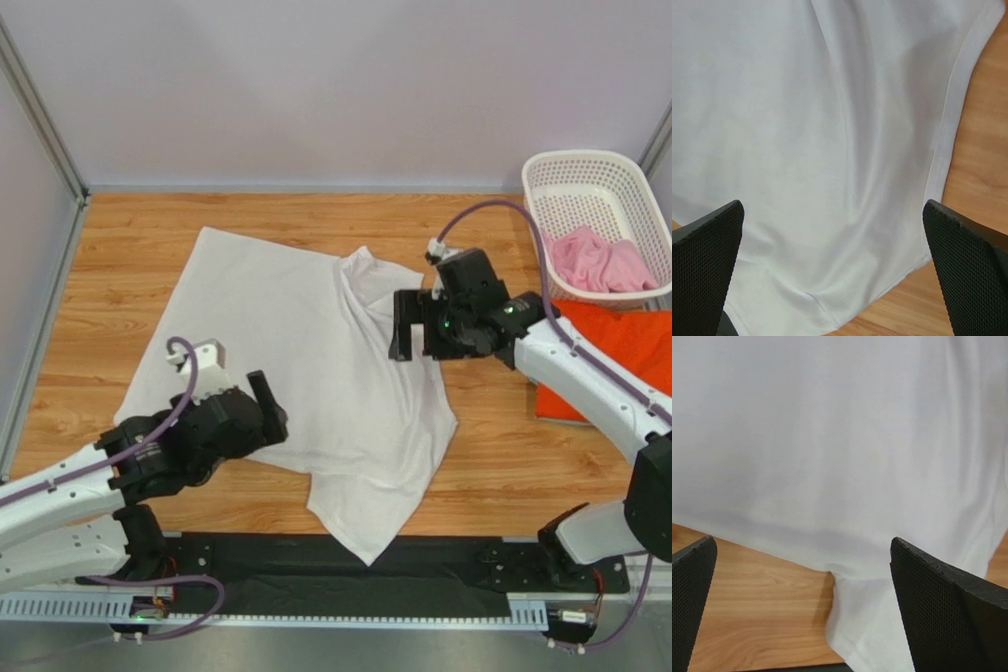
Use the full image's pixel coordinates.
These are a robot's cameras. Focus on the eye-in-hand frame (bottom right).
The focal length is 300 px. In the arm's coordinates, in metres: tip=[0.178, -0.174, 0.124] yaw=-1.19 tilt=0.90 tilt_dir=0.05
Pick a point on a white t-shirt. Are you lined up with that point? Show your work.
White t-shirt: pixel (781, 441)
Going straight down, the gripper lands at: (751, 523)
Error right in the picture ~ 0.026 m
Error up in the picture ~ 0.071 m
Picture right, in the arm's axes = (cos(yaw), sin(yaw)) = (cos(-1.19), sin(-1.19)) = (0.372, -0.928)
Picture up, in the arm's axes = (-sin(yaw), cos(yaw)) = (0.928, 0.372)
Move = error right * picture right + error up * picture up = 0.026 * (0.372, -0.928) + 0.071 * (0.928, 0.372) = (0.076, 0.002) m
New position = tip + move = (0.178, -0.174) + (0.076, 0.002) = (0.254, -0.172) m
Length of the move = sqrt(0.076**2 + 0.002**2) = 0.076 m
Lined up (within 0.02 m)? 0.076 >= 0.02, so no
